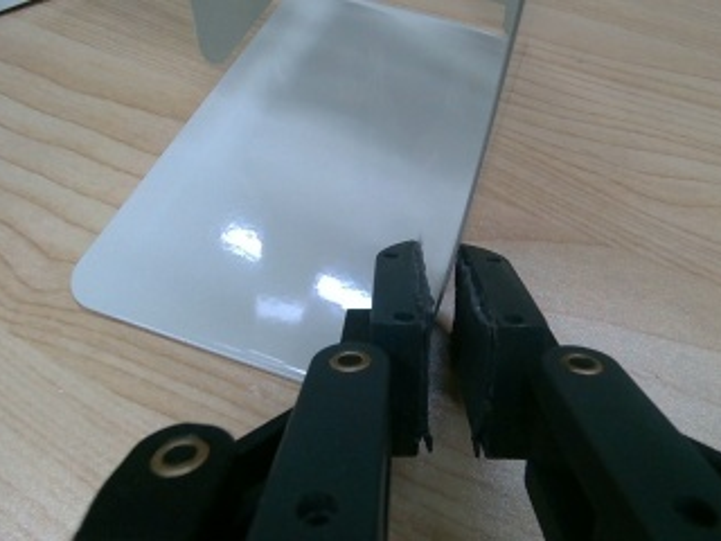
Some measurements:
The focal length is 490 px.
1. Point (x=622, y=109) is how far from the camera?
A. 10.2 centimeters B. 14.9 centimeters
B
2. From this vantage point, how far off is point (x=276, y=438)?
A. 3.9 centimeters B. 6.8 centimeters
B
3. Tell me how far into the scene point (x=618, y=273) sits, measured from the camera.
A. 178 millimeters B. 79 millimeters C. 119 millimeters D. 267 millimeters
C
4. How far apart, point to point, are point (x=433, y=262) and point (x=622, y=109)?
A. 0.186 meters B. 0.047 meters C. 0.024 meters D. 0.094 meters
D
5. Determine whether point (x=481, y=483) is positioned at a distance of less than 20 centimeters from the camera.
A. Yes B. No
A
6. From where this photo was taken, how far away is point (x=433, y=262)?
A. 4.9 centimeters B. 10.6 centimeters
B
